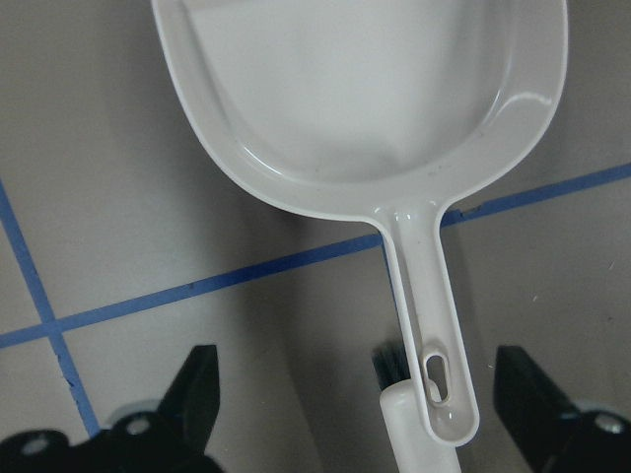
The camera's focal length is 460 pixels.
- Next, the distance between the surface at <276, 142> and the surface at <349, 351>. In cm, please. No need to be exact.
= 15
- Based on this photo, what's the distance between the surface at <459, 314> and the surface at <294, 74>? In cm, please. No need to be exact.
= 20
- How far is the surface at <294, 74> from where the picture was taken? In cm, please. No need to be exact.
= 29
- Range to the surface at <35, 199>? In cm, please. No need to be exact.
= 30
- How far is the surface at <551, 136> from me, looking through this camera? In cm, please. No need to be exact.
= 31
